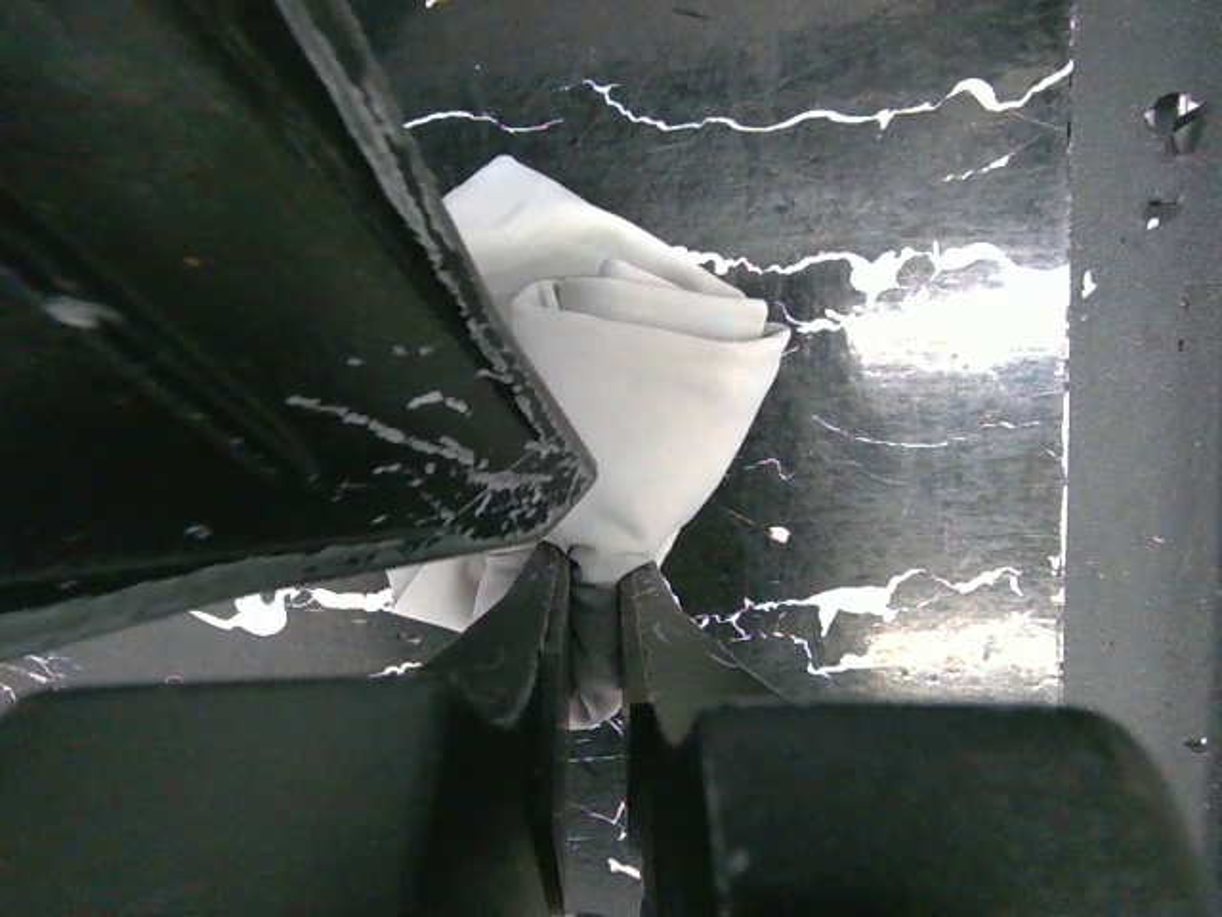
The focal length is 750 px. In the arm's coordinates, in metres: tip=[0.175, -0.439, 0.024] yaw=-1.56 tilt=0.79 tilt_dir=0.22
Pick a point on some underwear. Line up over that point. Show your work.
Underwear: at (640, 392)
Going straight down, the gripper lands at: (604, 562)
Error right in the image ≈ 0.010 m
Error up in the image ≈ 0.034 m
Image right, in the arm's axes = (cos(yaw), sin(yaw)) = (cos(-1.56), sin(-1.56)) = (0.011, -1.000)
Image up, in the arm's axes = (-sin(yaw), cos(yaw)) = (1.000, 0.011)
Move = error right × image right + error up × image up = 0.010 × (0.011, -1.000) + 0.034 × (1.000, 0.011) = (0.034, -0.010) m
New position = tip + move = (0.175, -0.439) + (0.034, -0.010) = (0.209, -0.449) m
Distance to move = √(0.034² + (-0.010)²) = 0.035 m
Lined up to begin with (within 0.02 m)? 0.035 ≥ 0.02, so no
